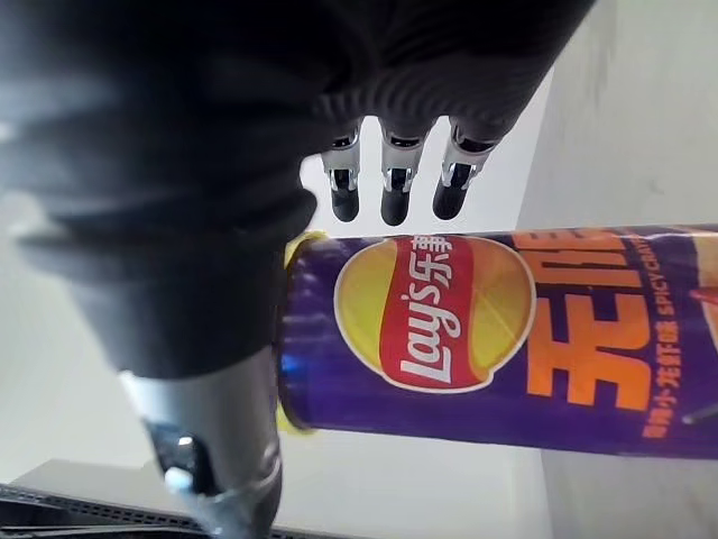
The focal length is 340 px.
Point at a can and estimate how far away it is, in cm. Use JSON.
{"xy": [552, 339], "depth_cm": 7.7}
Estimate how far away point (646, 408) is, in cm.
7.3
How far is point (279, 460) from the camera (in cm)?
8.1
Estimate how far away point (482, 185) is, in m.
0.578
